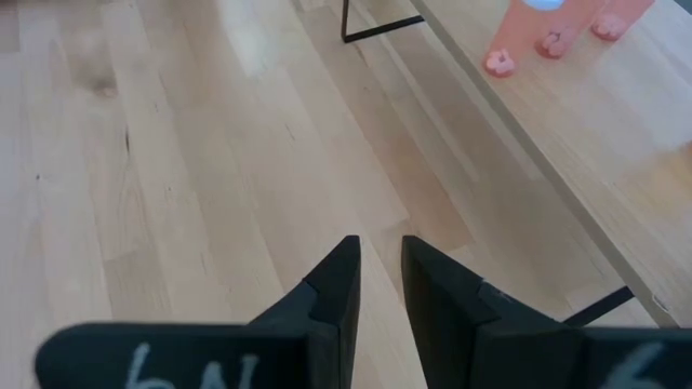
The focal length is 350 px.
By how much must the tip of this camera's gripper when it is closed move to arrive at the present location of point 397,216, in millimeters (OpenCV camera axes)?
(43, 6, 245)

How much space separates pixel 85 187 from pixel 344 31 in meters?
0.34

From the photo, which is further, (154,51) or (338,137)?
(154,51)

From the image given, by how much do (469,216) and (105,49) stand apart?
476 millimetres

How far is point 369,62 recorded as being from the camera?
0.44 meters

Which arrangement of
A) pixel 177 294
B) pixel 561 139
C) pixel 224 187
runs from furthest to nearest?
pixel 224 187, pixel 177 294, pixel 561 139

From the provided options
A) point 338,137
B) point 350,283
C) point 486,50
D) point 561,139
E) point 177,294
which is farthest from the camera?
point 338,137

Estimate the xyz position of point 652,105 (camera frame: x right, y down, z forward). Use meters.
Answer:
(0.212, -0.060, 0.239)

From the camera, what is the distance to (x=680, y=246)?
19.5 centimetres

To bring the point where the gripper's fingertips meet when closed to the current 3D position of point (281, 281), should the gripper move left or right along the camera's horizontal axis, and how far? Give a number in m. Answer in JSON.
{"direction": "left", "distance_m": 0.068}

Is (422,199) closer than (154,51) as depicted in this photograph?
Yes

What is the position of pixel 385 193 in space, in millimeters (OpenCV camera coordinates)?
(43, 2, 365)

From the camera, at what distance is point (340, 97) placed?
41.7cm

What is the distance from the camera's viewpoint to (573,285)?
13.06 inches

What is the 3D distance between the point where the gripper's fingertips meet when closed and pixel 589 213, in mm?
162

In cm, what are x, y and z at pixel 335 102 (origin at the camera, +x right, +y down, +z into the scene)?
(-1.0, -10.6, 41.4)

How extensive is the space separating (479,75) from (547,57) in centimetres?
5.6

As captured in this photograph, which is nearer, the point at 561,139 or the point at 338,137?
the point at 561,139

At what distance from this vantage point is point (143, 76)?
0.42 m

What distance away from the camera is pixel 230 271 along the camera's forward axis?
1.061ft

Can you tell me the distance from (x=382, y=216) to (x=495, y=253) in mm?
116

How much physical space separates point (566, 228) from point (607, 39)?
7.11 inches

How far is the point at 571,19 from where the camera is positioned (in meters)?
0.23

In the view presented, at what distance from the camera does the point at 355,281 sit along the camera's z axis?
3.12 inches

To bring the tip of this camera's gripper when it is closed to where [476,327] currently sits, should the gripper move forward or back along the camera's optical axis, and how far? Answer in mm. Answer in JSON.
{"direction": "back", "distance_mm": 50}

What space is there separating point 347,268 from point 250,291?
10.25 inches

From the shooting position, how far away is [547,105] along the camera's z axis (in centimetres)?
23.5
